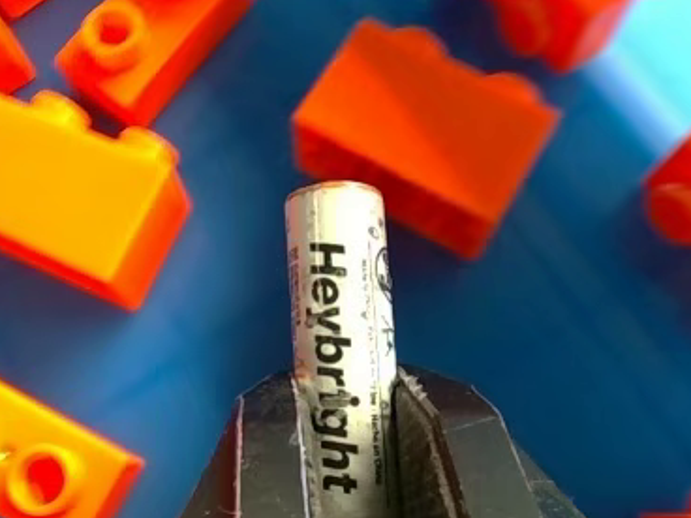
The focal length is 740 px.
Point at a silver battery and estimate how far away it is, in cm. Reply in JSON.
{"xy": [340, 289], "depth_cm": 10.0}
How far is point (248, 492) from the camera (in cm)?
7.0
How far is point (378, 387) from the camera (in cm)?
9.2
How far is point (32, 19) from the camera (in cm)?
13.8
